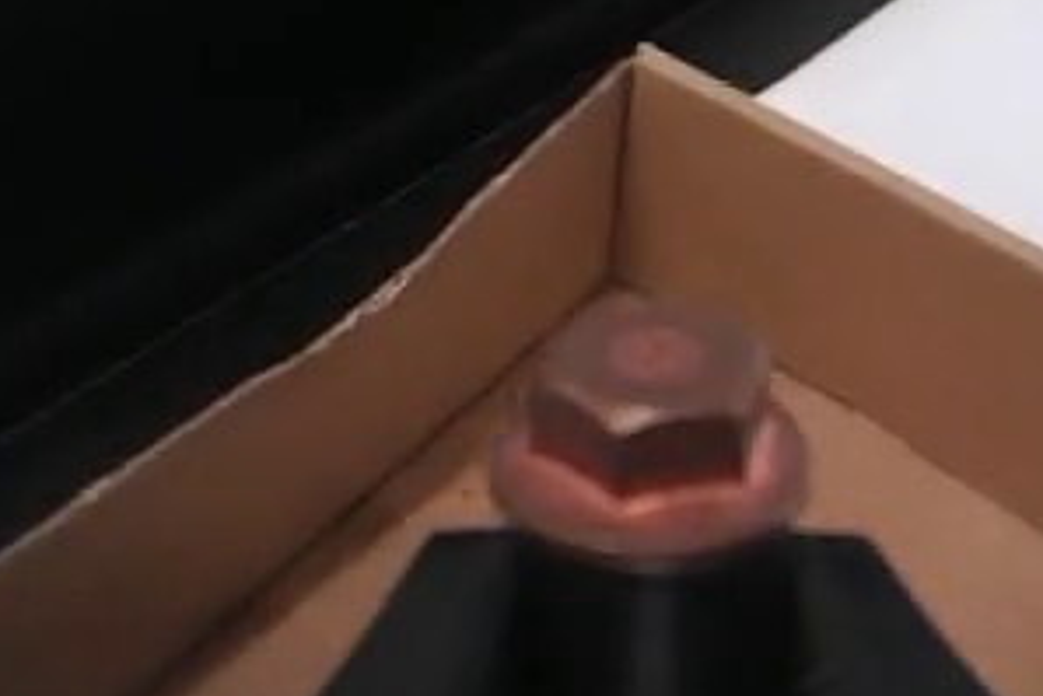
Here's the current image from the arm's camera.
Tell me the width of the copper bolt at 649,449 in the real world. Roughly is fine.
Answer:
about 2 centimeters
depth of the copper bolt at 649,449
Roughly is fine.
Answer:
about 10 centimeters
